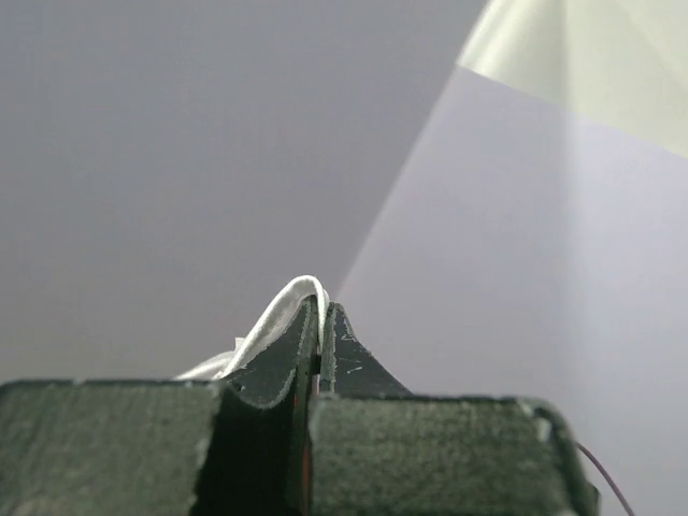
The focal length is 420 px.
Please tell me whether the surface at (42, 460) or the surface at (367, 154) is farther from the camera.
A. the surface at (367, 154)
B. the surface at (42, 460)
A.

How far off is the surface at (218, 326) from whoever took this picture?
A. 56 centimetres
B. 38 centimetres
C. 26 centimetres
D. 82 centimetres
D.

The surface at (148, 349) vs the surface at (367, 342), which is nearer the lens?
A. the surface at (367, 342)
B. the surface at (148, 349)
B.

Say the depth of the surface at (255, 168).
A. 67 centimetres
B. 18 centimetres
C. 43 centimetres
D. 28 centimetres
A.

